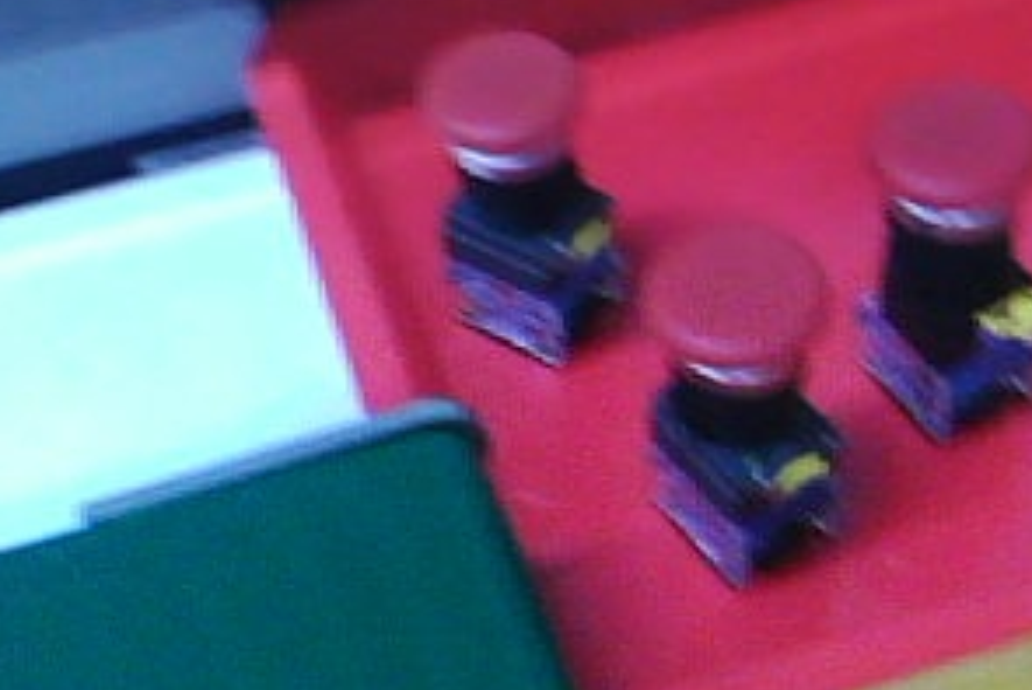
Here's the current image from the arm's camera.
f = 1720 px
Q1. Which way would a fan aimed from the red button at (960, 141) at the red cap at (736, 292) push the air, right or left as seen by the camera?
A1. left

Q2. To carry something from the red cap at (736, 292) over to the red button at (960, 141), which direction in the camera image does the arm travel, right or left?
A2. right

